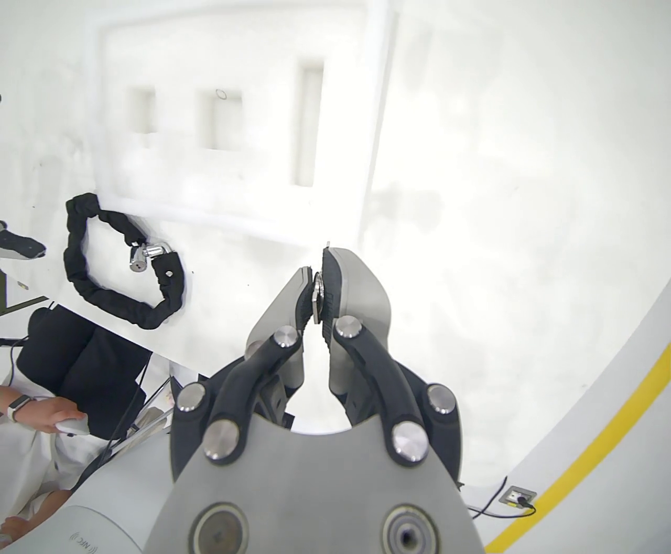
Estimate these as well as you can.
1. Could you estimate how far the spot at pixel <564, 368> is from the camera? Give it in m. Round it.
0.25 m
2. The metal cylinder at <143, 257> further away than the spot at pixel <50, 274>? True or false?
False
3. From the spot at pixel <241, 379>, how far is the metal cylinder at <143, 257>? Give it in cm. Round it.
32 cm
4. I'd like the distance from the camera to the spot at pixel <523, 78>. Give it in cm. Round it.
18 cm
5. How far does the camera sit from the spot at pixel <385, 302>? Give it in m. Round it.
0.09 m
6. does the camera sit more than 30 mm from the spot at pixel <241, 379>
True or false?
True
